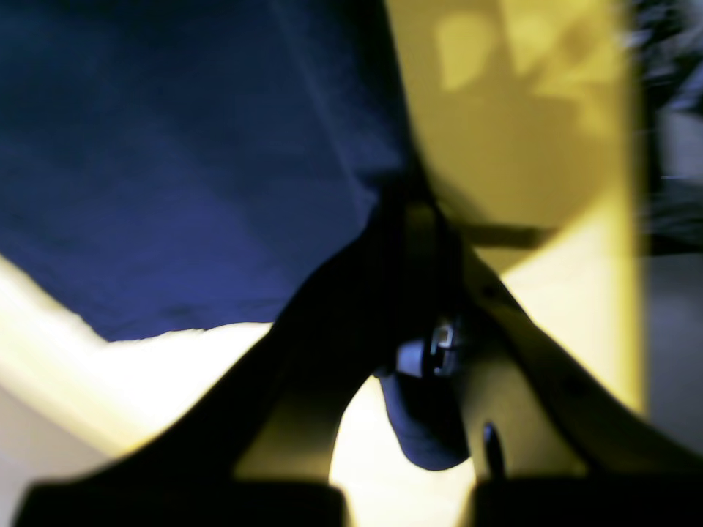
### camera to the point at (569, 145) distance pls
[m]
I'd say 0.131 metres.

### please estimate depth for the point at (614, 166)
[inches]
Somewhere near 5.1 inches.

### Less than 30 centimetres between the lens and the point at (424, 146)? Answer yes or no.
yes

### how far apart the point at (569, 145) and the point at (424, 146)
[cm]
Approximately 5.1 centimetres.

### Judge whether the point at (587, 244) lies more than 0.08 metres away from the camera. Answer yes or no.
yes

